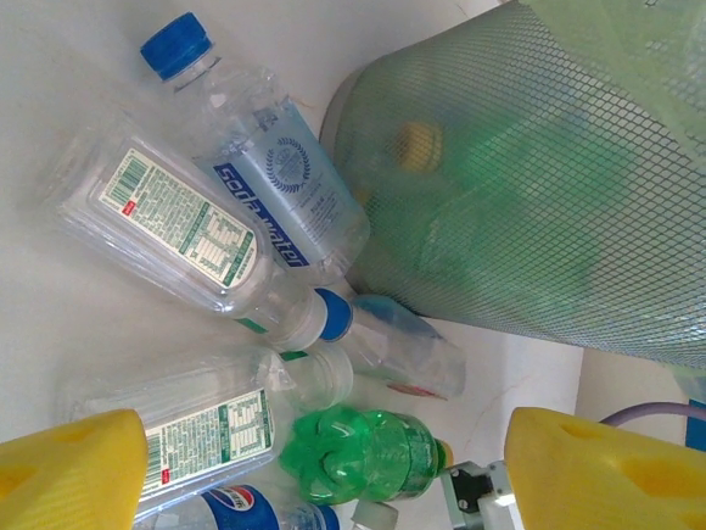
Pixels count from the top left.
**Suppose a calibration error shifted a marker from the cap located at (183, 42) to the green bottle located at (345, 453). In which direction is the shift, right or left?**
right

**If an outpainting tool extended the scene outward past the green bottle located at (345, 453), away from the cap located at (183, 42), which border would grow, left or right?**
right

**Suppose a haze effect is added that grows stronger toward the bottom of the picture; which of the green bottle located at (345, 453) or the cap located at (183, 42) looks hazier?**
the green bottle

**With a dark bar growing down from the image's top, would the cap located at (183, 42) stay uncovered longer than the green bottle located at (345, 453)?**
no

